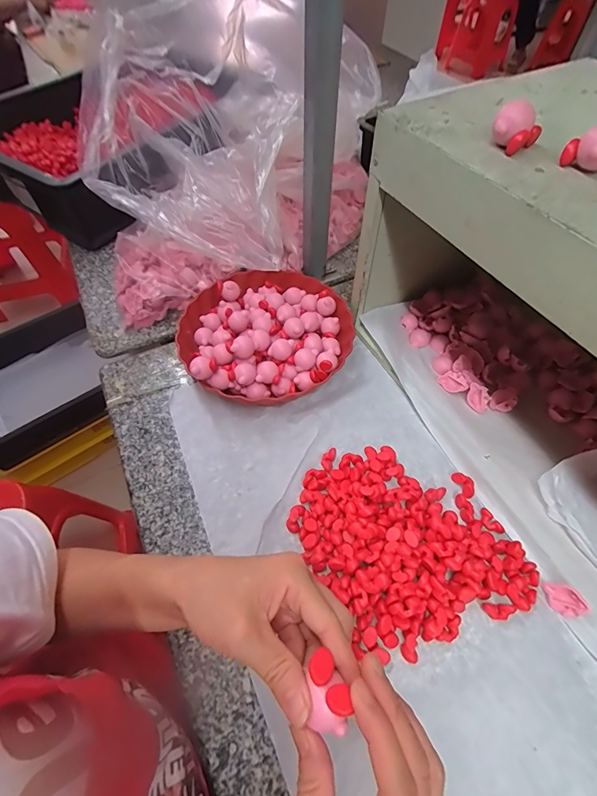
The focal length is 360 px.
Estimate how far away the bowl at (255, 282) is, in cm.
53.2
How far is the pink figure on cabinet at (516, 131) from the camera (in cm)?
28.3
